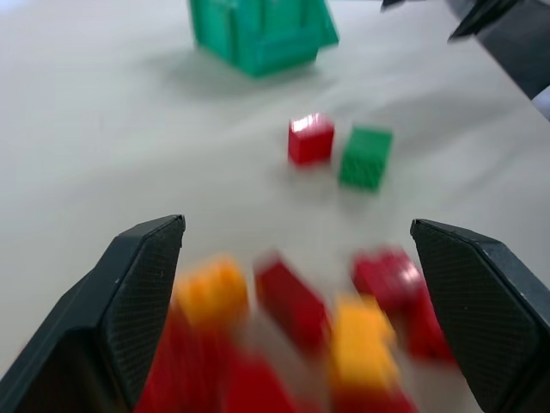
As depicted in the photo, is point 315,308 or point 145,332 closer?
point 145,332

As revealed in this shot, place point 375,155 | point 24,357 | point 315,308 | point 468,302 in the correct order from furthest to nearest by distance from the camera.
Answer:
point 375,155
point 315,308
point 468,302
point 24,357

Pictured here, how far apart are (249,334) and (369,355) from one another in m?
0.062

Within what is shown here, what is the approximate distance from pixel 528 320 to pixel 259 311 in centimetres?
13.5

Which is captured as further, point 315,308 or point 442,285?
point 315,308

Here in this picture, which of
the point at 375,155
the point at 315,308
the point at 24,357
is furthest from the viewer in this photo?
the point at 375,155

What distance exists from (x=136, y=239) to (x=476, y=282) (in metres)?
0.074

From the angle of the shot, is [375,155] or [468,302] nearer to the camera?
[468,302]

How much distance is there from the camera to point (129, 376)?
0.064m

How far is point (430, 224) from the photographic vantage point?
3.66 inches

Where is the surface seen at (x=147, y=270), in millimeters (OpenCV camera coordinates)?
(-28, 14, 73)

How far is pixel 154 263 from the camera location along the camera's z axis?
78mm

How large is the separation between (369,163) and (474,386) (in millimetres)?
181

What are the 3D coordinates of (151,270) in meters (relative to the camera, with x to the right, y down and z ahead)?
(-0.028, 0.014, 0.076)

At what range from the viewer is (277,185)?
0.256 meters

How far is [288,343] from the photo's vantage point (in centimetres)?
16.5

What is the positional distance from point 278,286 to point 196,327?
0.042m

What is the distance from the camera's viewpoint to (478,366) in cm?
7.1

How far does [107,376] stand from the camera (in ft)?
0.197

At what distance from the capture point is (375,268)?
0.593 ft

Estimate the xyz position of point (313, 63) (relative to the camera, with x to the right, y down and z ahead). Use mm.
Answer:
(48, -183, 425)

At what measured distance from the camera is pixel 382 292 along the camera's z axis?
17.0 centimetres

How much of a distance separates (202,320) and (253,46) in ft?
1.006
